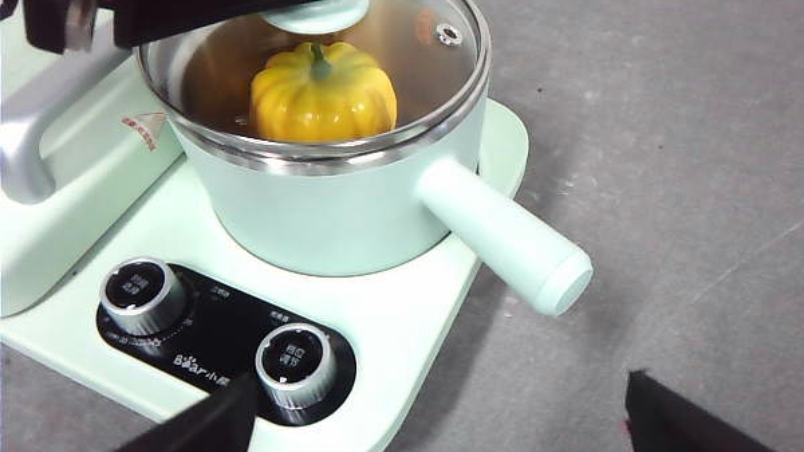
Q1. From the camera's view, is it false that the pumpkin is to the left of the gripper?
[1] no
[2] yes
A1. [1]

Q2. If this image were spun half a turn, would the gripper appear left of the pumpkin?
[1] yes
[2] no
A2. [1]

